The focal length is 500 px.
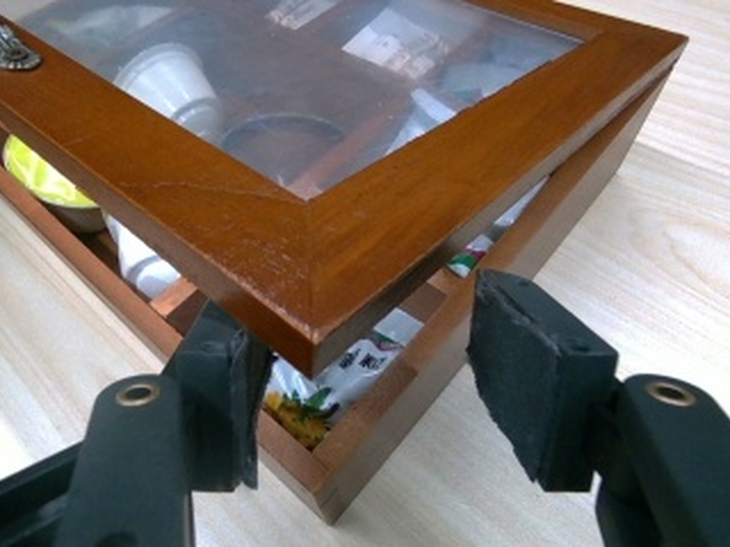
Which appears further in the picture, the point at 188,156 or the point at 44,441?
the point at 44,441

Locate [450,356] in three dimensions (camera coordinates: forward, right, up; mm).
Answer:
(145, 24, -24)

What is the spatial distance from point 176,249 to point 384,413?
0.065 m

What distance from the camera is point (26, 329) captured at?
190 millimetres

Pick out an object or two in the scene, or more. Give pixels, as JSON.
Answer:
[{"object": "yellow capsule", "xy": [46, 176]}]

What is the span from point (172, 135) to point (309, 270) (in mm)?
47

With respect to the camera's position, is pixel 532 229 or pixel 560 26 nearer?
pixel 532 229

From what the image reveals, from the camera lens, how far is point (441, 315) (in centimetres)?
13.0

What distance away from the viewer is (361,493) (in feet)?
0.507

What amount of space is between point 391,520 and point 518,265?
87 millimetres

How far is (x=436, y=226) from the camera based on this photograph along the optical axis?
86 millimetres

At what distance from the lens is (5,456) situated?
161 mm

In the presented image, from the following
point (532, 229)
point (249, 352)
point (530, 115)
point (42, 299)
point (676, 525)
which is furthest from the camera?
point (42, 299)

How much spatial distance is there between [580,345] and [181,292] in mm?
102

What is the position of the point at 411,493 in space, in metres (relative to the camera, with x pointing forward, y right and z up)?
(0.155, 0.014, -0.068)

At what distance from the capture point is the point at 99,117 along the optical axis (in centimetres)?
10.3

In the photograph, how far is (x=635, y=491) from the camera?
0.065 m

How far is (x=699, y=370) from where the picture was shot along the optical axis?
0.177m
